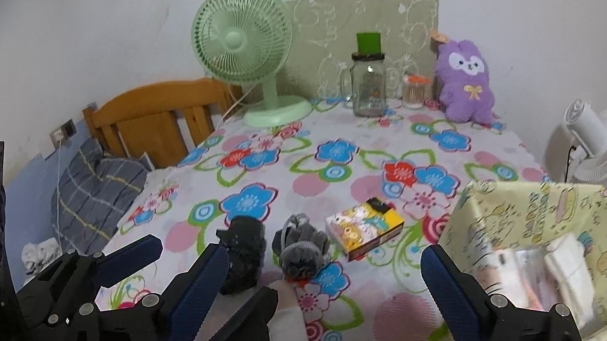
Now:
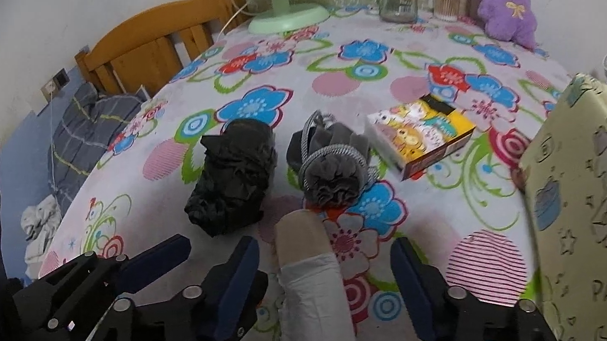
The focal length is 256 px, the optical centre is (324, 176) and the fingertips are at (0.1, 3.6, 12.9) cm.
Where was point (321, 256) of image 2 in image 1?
[292, 307]
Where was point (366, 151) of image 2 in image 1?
[322, 244]
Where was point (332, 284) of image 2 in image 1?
[297, 323]
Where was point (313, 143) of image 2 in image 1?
[288, 239]
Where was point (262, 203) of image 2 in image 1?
[256, 275]
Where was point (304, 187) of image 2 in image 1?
[282, 267]
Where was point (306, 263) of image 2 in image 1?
[282, 312]
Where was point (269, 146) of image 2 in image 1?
[260, 236]
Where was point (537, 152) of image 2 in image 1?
[446, 237]
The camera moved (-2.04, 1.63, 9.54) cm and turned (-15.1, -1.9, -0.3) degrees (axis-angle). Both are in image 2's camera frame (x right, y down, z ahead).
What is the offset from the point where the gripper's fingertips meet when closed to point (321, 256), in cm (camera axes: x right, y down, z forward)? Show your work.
Match in image 1: (292, 307)
Lens distortion: too large to triangulate
Depth by eye: about 13.2 cm
Right of the camera = (x - centre x) * depth / focal length = (321 - 324) * 13.2 / 256 = -0.2 cm
Down from the camera = (y - centre y) * depth / focal length = (256 - 176) * 13.2 / 256 = 4.1 cm
From the fingertips = (right, down, depth) - fingertips = (-0.2, 4.1, 13.2) - (0.1, 3.6, 12.9) = (-0.3, 0.5, 0.3) cm
Would the fingertips close on that exact spot? yes
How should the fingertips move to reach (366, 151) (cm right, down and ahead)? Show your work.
Match in image 1: (322, 244)
Lens distortion: small
With the camera's turn undone = (322, 244) rotated by (15.1, 1.9, 0.3) degrees = (330, 175)
Parallax in x = 330 - 366 = -36 px
Pixels from centre = 330 - 324 = 6 px
Depth = (focal length * move right - pixels from centre * move ahead) / parallax = (256 * (-2.04) - 6 * 9.54) / (-36) = (-522.24 - 57.24) / (-36) = -579.48 / (-36) = 16.1 cm
Right of the camera = (x - centre x) * depth / focal length = (366 - 324) * 16.1 / 256 = 2.6 cm
Down from the camera = (y - centre y) * depth / focal length = (151 - 176) * 16.1 / 256 = -1.6 cm
From the fingertips = (right, down, depth) - fingertips = (2.6, -1.6, 16.1) - (0.1, 3.6, 12.9) = (2.5, -5.2, 3.2) cm
Would the fingertips close on that exact spot? no
